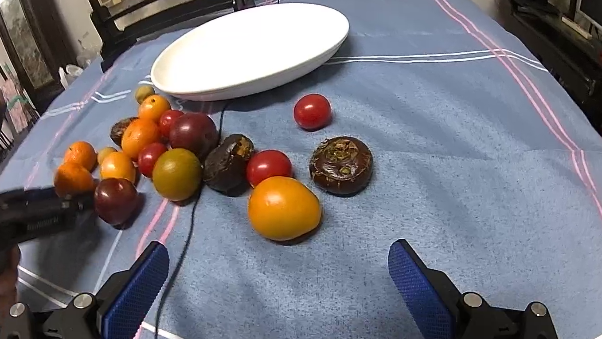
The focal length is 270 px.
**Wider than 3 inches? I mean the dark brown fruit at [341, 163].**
No

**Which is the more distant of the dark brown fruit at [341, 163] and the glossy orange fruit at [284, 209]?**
Looks like the dark brown fruit.

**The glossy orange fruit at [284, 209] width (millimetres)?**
Best guess: 41 millimetres.

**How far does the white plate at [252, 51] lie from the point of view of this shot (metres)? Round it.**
Looks like 0.34 metres.

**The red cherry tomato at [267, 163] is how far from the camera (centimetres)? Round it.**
17 centimetres.

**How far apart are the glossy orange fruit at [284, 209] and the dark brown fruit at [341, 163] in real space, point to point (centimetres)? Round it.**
The distance is about 5 centimetres.

